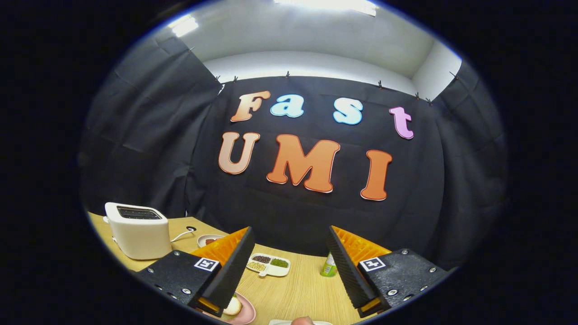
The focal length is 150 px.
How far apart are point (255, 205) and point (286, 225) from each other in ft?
0.745

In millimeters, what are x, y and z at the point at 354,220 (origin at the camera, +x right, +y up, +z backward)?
(317, -312, -686)

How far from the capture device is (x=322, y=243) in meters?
0.680

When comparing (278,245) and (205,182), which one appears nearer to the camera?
(278,245)

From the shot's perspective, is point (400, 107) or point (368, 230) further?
point (400, 107)

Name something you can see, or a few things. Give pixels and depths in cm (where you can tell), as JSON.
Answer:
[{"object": "small plate", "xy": [210, 240]}, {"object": "white divided dish", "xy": [268, 263], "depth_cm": 43.1}, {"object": "wooden table", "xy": [298, 285]}, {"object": "pink plate", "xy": [247, 313]}, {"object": "small green bottle", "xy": [329, 266], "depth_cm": 38.3}, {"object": "white toaster", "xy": [135, 230]}]

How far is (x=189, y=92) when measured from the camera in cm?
90.8

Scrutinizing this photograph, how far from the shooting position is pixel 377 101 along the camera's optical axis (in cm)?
87.4

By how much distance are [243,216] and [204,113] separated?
1.103 metres

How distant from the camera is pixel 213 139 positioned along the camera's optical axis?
1067 millimetres

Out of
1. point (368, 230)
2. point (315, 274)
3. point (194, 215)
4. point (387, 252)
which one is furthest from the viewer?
point (194, 215)

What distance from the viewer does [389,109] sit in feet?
2.742

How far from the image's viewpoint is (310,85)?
3.397 ft

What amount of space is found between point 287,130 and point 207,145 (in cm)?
68.9

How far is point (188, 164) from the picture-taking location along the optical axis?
0.977 m

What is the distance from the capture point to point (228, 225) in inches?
32.72

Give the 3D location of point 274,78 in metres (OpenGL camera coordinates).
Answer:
(-0.187, 0.981, -1.161)

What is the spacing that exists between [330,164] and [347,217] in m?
0.338
